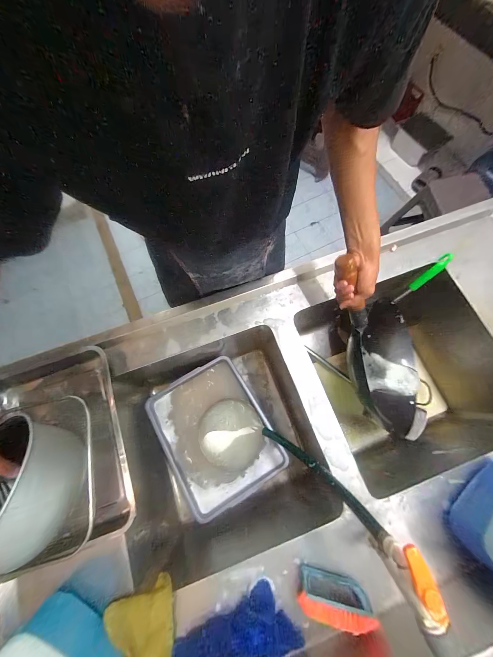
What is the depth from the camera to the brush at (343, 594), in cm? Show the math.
Edge pixels: (296, 596), (379, 622)
True size across the view: about 15.9 cm
Size in the image = sqrt((379 - 296)^2 + (622 - 596)^2) = 87 px
Focal length: about 230 px
Depth = focal length * true size / size in the image = 230 * 15.9 / 87 = 42.0 cm
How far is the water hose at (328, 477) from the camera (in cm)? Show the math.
Edge pixels: (264, 426), (385, 538)
True size across the view: about 34.2 cm
Size in the image = sqrt((385 - 264)^2 + (538 - 426)^2) = 165 px
Depth = focal length * true size / size in the image = 230 * 34.2 / 165 = 47.7 cm
